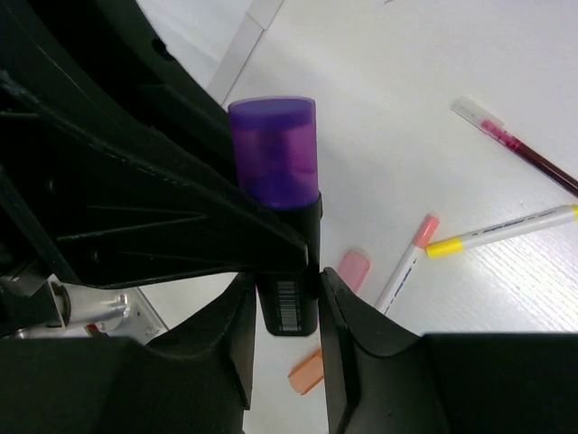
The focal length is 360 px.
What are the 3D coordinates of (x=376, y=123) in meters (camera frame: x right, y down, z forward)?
(0.080, -0.098, 0.354)

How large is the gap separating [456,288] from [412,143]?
141 millimetres

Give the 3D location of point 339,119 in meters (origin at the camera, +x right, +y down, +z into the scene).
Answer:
(0.045, -0.106, 0.371)

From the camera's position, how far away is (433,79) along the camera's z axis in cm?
33.1

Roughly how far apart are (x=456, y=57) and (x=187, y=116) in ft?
0.97

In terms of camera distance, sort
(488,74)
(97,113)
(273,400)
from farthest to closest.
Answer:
(273,400) > (488,74) > (97,113)

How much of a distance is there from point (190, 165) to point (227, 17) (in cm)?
40.5

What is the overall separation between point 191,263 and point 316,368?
29.0cm

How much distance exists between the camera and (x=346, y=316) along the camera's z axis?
0.299 feet

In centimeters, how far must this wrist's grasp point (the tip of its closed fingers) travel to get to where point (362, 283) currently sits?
22.4

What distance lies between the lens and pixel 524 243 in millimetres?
297

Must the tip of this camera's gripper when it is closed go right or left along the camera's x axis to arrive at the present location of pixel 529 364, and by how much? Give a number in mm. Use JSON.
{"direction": "right", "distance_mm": 25}

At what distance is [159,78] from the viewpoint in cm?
11.4

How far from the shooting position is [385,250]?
0.35 meters

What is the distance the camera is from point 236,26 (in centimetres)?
42.5

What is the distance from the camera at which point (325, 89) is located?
37.8cm

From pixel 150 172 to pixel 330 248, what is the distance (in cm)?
29.0

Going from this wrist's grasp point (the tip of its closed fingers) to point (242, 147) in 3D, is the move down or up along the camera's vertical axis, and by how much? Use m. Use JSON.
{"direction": "up", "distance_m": 0.044}

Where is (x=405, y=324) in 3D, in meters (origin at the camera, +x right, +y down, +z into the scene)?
(0.106, 0.098, 0.339)

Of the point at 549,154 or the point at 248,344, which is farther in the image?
the point at 549,154

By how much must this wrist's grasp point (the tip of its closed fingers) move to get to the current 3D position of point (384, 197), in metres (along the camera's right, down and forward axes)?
(0.090, -0.045, 0.200)

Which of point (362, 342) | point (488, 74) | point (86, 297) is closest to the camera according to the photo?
point (362, 342)

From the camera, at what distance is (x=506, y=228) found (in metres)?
0.30

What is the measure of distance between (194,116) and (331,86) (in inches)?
11.24

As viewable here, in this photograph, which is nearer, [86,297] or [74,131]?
[74,131]

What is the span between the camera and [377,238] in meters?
0.35
